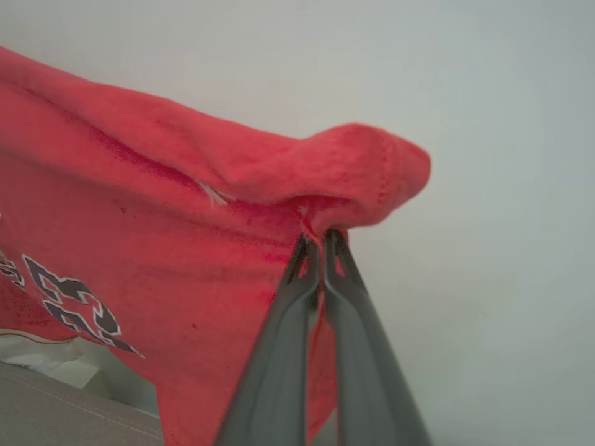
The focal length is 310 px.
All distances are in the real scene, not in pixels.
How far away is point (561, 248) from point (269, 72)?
0.274 metres

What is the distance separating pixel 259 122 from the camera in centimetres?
24.5

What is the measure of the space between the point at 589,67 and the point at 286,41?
0.204 metres

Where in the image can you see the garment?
(169, 204)

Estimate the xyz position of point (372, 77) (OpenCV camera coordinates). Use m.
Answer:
(0.053, -0.104, 0.212)

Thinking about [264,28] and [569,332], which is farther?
[569,332]

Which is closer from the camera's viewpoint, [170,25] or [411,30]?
[411,30]

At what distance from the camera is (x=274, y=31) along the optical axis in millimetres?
213

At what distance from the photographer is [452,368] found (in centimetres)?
31.8

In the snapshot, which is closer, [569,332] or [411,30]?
[411,30]

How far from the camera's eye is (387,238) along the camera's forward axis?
0.267 m

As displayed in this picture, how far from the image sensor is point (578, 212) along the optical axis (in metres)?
0.219

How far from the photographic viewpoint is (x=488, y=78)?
0.641 ft

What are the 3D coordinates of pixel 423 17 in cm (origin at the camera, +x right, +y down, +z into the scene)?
(8.2, -13.5, 18.9)

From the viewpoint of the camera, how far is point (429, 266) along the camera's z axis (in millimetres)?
270

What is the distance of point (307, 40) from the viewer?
0.693ft

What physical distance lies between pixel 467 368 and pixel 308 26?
0.357 meters

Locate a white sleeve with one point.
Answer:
(14, 349)

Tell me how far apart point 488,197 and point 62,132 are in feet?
0.931
